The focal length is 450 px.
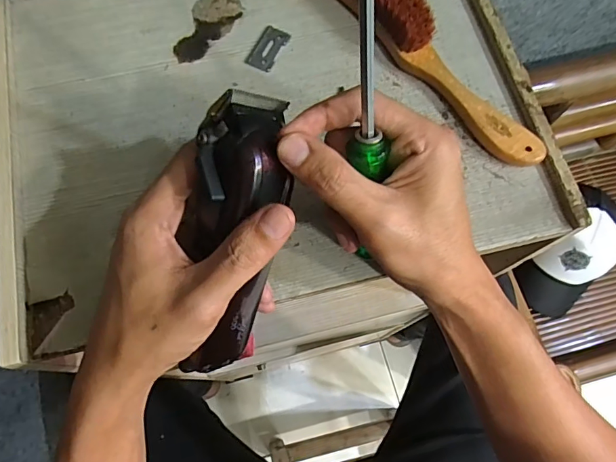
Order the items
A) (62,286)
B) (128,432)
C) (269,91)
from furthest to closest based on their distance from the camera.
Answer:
(269,91) > (62,286) > (128,432)

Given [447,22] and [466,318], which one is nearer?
[466,318]

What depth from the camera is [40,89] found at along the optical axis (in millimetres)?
352

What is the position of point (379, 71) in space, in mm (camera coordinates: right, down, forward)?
(57, -126, 360)

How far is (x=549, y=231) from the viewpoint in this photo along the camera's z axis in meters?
0.32

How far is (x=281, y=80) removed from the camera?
35.9cm

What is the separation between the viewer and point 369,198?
0.770 feet

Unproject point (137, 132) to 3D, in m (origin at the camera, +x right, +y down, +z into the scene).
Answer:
(-0.128, -0.074, 0.343)

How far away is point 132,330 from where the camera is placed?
234mm

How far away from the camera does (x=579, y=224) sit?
316 millimetres

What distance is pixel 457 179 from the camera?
244 mm

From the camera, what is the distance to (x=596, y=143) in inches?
38.28

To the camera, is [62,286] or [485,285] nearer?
[485,285]

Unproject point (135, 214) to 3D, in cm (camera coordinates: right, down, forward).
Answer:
(-9.2, -0.9, 24.3)

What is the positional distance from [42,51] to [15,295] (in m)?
0.20

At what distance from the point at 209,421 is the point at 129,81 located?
0.46 meters

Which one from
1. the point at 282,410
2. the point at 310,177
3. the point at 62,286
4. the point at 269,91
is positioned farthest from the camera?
the point at 282,410

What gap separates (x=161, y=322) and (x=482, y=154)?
253 mm

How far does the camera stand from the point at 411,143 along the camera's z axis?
0.24 meters

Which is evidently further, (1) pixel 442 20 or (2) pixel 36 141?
(1) pixel 442 20

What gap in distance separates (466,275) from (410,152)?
7.8 centimetres

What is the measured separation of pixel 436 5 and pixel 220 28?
18.4 cm

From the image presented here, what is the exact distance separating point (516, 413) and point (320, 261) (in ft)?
0.52
